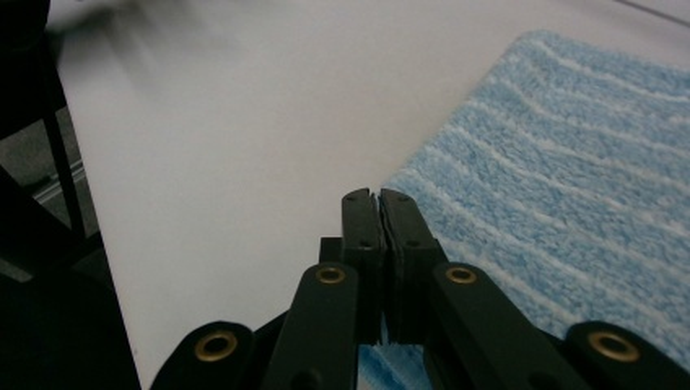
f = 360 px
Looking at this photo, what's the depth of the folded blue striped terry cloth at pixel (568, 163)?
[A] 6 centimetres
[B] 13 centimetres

[B] 13 centimetres

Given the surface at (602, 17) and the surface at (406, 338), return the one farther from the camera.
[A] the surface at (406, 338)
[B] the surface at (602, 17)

[B] the surface at (602, 17)

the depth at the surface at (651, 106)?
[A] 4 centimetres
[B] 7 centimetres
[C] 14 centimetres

[C] 14 centimetres

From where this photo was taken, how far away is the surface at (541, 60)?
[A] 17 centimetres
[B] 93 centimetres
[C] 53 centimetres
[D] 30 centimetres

[A] 17 centimetres

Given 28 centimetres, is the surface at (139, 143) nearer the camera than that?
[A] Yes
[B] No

[A] Yes

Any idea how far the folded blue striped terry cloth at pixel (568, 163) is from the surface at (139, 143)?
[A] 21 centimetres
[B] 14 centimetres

[A] 21 centimetres

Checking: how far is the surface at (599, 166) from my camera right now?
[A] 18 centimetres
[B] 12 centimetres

[B] 12 centimetres

